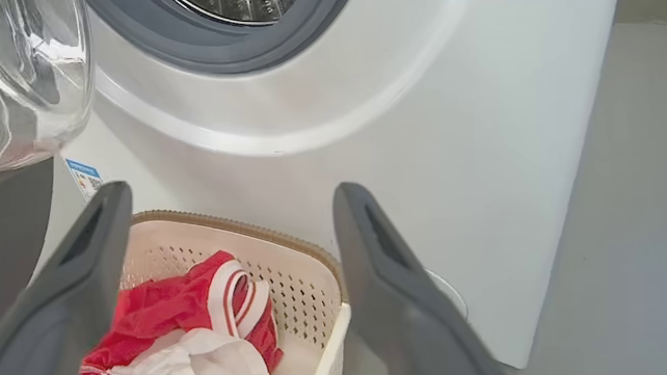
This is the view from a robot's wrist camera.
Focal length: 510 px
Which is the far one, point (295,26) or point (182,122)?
point (182,122)

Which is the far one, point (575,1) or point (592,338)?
point (592,338)

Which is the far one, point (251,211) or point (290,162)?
point (251,211)

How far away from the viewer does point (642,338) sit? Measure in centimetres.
53.9 centimetres

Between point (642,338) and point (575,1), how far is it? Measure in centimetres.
37.7 centimetres

